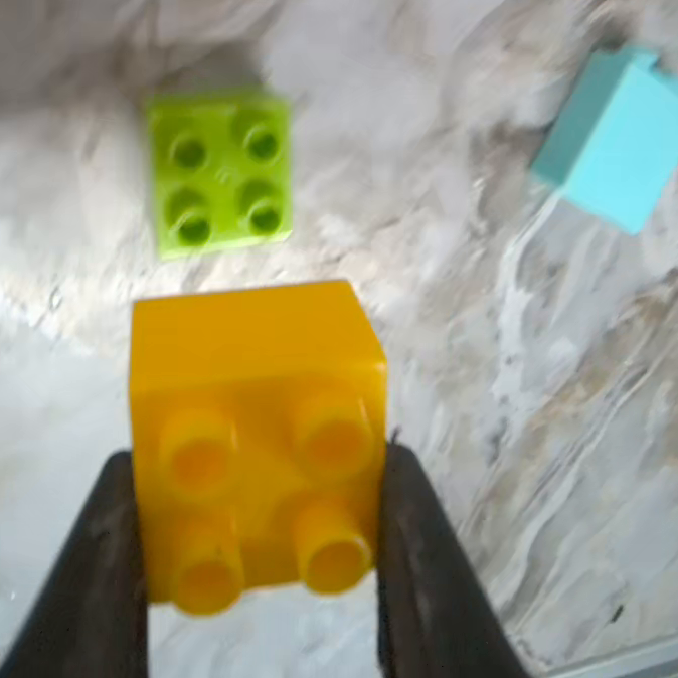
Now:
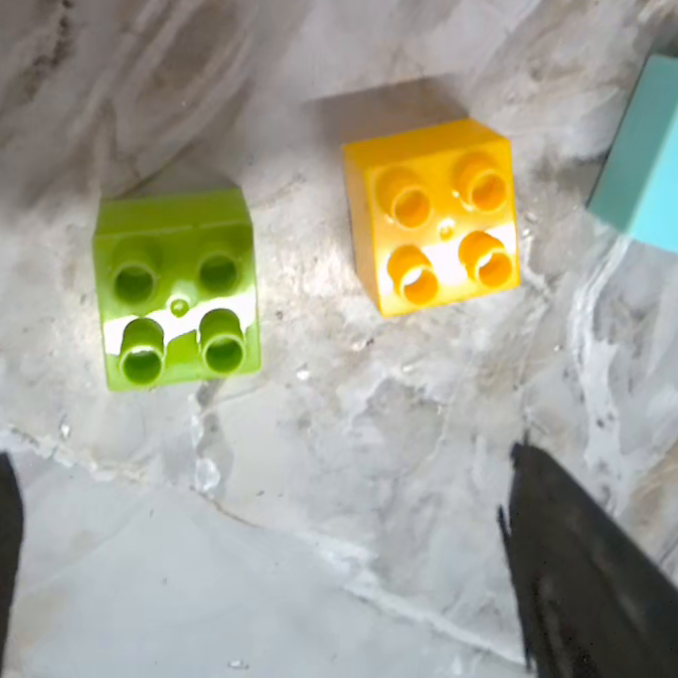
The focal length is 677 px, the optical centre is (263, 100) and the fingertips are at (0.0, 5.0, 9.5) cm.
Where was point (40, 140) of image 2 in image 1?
[89, 17]
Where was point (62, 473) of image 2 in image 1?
[44, 343]
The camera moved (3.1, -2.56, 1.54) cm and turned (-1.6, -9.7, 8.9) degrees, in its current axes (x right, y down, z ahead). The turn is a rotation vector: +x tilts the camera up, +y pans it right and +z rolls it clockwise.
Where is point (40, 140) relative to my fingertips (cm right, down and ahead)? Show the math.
Match in image 1: (89, 17)
Lens distortion: small
With the camera's turn undone = (89, 17) rotated by (1.6, 9.7, -8.9) degrees = (195, 19)
Shift in x = 195 − 40 = 155 px
Pixels from centre = 195 − 263 = -68 px
Depth = (focal length × move right − pixels from centre × move ahead) ÷ shift = (677 × 3.1 − (-68) × 1.54) ÷ 155 = (2098.7 − (-104.72)) ÷ 155 = 2203.42 ÷ 155 = 14.2 cm
Right of the camera = (x − centre x) × depth ÷ focal length = (40 − 263) × 14.2 ÷ 677 = -4.7 cm
Down from the camera = (y − centre y) × depth ÷ focal length = (140 − 100) × 14.2 ÷ 677 = 0.8 cm
From the fingertips = (right, down, depth) − fingertips = (-4.7, 0.8, 14.2) − (0.0, 5.0, 9.5) = (-4.7, -4.2, 4.7) cm
Between the fingers? no
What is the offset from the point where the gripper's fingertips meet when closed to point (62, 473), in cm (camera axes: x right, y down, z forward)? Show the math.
Match in image 1: (44, 343)
Lens distortion: small
With the camera's turn undone = (44, 343) rotated by (1.6, 9.7, -8.9) degrees = (203, 335)
Shift in x = 203 − 62 = 141 px
Pixels from centre = 203 − 263 = -60 px
Depth = (focal length × move right − pixels from centre × move ahead) ÷ shift = (677 × 3.1 − (-60) × 1.54) ÷ 141 = (2098.7 − (-92.4)) ÷ 141 = 2191.1 ÷ 141 = 15.5 cm
Right of the camera ≈ -4.6 cm
Down from the camera ≈ 8.0 cm
From the fingertips = (right, down, depth) − fingertips = (-4.6, 8.0, 15.5) − (0.0, 5.0, 9.5) = (-4.6, 3.0, 6.0) cm
Between the fingers? no
